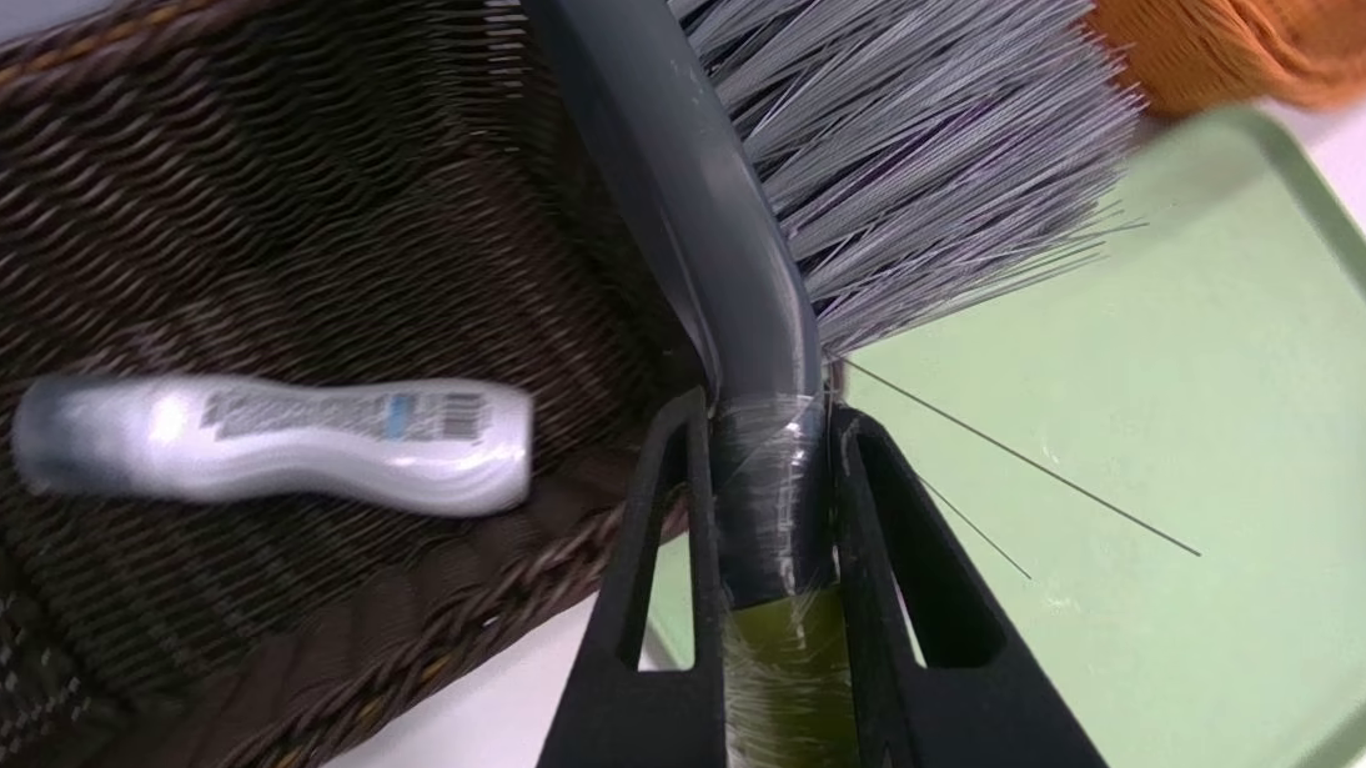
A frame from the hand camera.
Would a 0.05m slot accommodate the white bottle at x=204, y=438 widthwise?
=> Yes.
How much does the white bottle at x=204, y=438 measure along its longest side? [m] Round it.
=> 0.15m.
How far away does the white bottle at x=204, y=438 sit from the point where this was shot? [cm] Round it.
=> 25cm.
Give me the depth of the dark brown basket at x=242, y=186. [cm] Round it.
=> 27cm.
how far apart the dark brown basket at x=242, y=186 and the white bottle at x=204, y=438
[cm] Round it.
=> 9cm.
